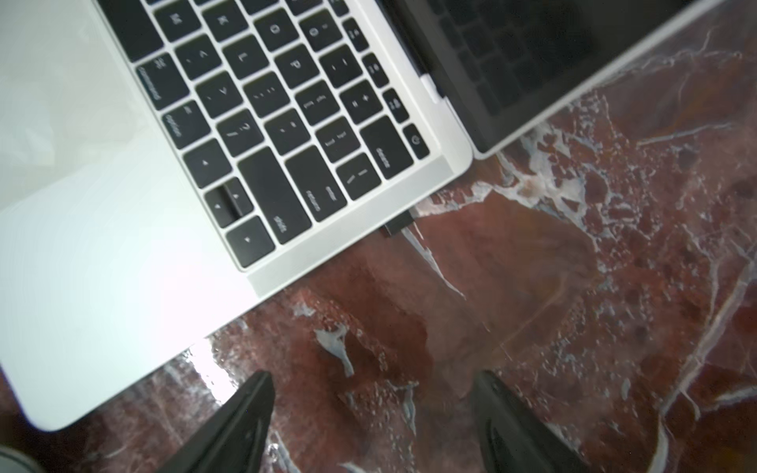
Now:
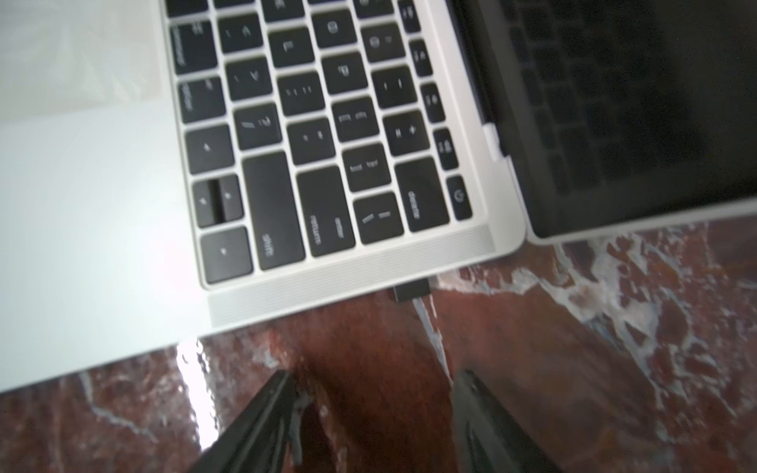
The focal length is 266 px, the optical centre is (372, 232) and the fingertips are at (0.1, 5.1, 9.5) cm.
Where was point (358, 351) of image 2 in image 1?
[372, 282]
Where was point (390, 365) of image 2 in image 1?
[398, 284]
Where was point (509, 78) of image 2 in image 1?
[429, 31]
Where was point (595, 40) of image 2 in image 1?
out of view
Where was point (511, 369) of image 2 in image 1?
[487, 258]
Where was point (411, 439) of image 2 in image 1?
[428, 330]
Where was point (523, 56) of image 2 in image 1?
[437, 8]
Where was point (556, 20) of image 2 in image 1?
out of view
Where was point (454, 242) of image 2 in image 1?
[421, 177]
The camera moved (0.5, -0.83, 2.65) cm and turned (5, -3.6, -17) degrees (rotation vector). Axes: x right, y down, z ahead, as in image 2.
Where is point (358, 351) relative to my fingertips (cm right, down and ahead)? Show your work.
Same point in image 1: (372, 282)
Lens distortion: small, but non-square pixels can throw off triangulation
Depth ≈ 10.3 cm
Right of the camera ≈ -0.5 cm
Down from the camera ≈ 4.3 cm
Offset = (right, down, depth) - fingertips = (-0.5, 4.3, 10.3) - (0.1, 5.1, 9.5) = (-0.6, -0.8, 0.8) cm
Is that point where the fingertips would close? maybe
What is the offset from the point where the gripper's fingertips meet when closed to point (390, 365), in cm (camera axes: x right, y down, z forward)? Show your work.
Same point in image 1: (398, 284)
Lens distortion: small, but non-square pixels can throw off triangulation
Depth ≈ 10.3 cm
Right of the camera ≈ 0.7 cm
Down from the camera ≈ 4.8 cm
Offset = (right, down, depth) - fingertips = (0.7, 4.8, 10.3) - (0.1, 5.1, 9.5) = (0.6, -0.3, 0.8) cm
Is that point where the fingertips would close? maybe
